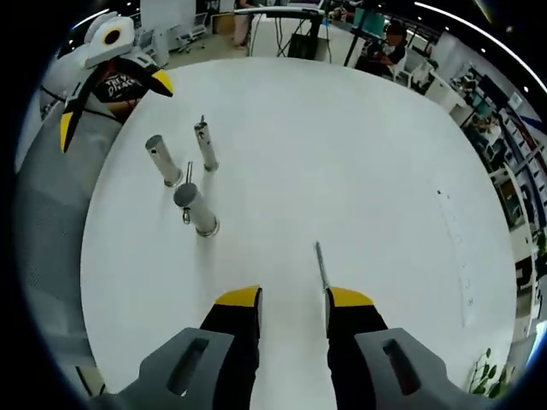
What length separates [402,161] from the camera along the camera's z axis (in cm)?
25.4

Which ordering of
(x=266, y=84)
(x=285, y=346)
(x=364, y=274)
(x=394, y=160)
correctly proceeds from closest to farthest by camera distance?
(x=285, y=346)
(x=364, y=274)
(x=394, y=160)
(x=266, y=84)

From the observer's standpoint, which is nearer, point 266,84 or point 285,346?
point 285,346

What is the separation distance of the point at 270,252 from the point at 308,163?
118 mm

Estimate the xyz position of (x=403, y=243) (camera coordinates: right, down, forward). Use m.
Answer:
(0.147, 0.044, 0.187)

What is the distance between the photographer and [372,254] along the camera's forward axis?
6.97 inches

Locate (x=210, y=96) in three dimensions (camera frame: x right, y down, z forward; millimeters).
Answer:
(-138, -209, 267)

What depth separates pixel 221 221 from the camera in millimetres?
173

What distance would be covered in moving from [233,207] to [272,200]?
0.04 meters

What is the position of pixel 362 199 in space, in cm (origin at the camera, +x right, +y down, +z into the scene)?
(9.4, -1.2, 20.6)

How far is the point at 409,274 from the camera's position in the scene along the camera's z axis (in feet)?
0.56

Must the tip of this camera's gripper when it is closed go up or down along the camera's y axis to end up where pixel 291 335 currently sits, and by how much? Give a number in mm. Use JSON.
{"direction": "down", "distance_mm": 52}

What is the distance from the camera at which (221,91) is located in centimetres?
27.6

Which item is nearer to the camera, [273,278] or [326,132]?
[273,278]

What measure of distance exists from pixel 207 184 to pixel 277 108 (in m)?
0.17

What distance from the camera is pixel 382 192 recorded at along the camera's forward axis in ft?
0.71

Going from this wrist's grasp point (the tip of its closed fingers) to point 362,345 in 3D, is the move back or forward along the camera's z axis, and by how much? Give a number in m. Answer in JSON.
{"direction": "back", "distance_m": 0.077}

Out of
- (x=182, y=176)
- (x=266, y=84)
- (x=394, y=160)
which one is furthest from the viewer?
(x=266, y=84)

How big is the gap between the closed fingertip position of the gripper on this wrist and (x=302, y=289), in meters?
0.03

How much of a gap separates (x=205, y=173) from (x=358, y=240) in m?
0.19

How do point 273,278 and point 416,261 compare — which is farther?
point 416,261

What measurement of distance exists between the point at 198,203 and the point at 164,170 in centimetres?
8.6

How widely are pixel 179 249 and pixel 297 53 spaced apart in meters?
1.95

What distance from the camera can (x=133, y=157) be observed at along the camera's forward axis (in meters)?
0.19

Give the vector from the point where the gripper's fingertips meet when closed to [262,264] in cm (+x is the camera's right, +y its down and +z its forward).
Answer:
(-2.5, -1.1, 3.5)

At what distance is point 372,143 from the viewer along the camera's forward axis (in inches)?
10.19

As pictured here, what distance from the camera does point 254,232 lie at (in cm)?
17.2
